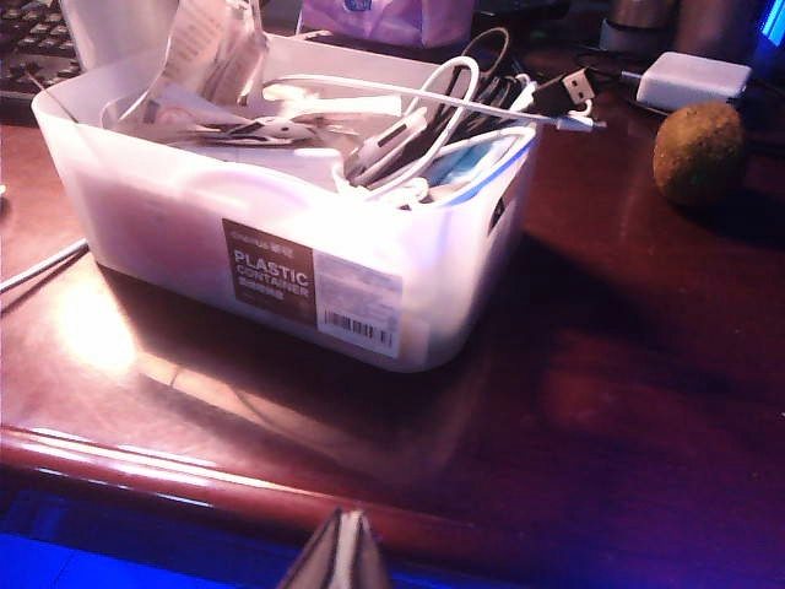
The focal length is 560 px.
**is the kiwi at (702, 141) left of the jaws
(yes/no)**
no

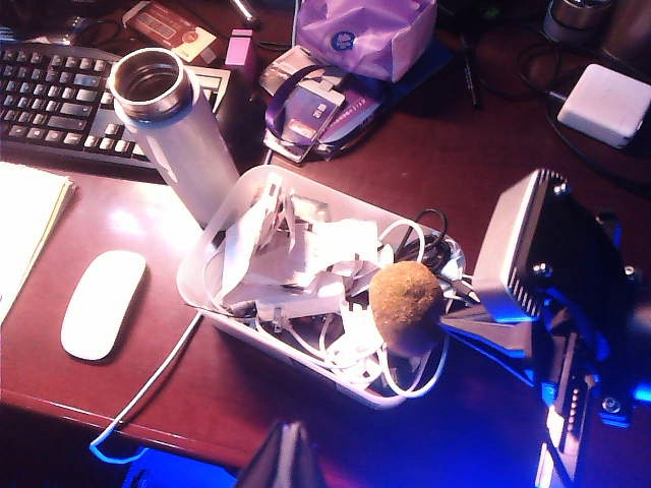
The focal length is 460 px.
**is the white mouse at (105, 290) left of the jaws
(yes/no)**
yes

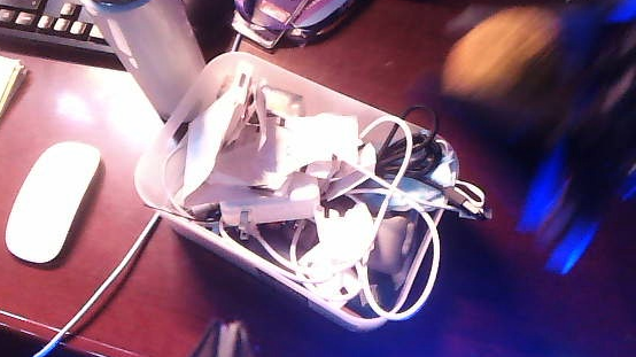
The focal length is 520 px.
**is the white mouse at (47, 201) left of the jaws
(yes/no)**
yes

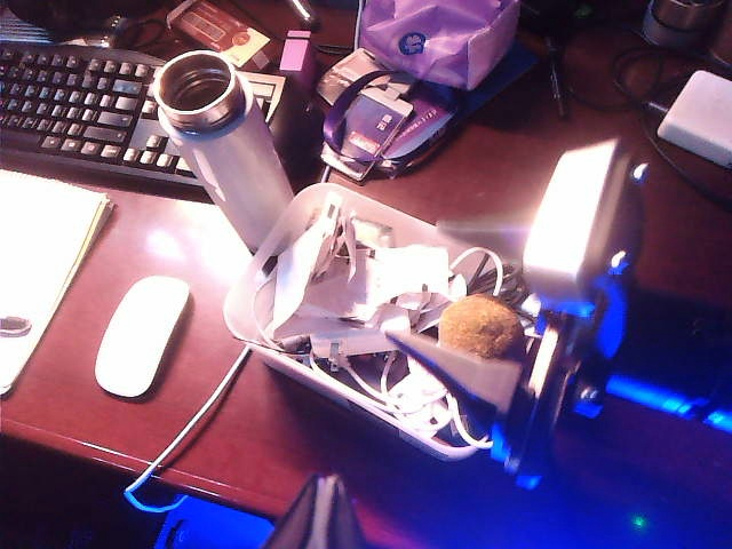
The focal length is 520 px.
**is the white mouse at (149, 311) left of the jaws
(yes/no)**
yes

